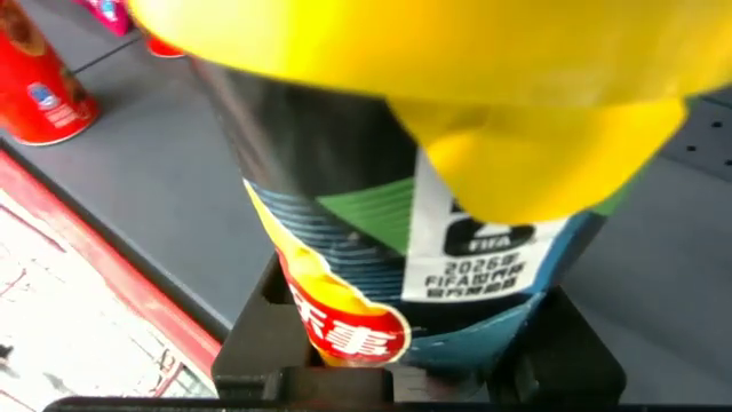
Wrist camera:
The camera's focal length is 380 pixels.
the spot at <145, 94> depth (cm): 35.4
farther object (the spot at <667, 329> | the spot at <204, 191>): spot at <204, 191>
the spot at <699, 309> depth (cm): 23.3
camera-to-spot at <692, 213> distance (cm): 27.3
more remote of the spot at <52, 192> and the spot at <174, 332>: spot at <52, 192>
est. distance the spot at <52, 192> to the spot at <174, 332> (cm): 17.0
